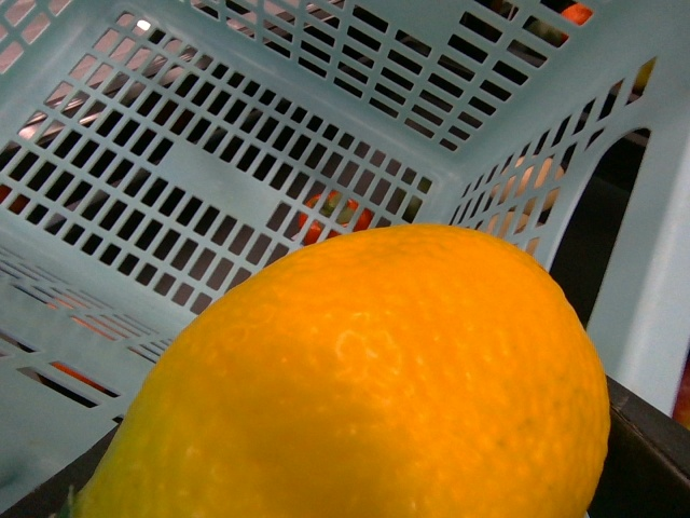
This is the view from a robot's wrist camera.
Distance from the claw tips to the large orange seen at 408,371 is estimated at 5 centimeters.
